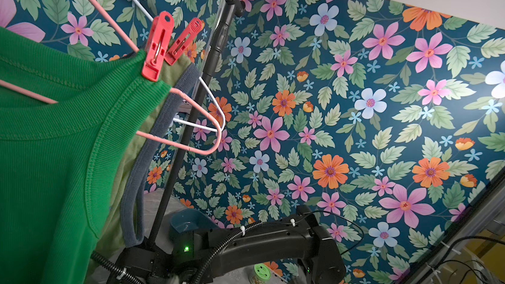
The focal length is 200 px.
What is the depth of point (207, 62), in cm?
46.6
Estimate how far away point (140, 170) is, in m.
0.282
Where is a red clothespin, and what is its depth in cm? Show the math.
Location: (163, 24)
Edge pixels: (146, 78), (167, 11)
Size in pixels = √((167 - 146)² + (78 - 11)²) = 70 px
Real size ≈ 6.2 cm
Depth = focal length × real size / size in pixels = 200 × 6.2 / 70 = 17.7 cm
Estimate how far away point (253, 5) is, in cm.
76.3
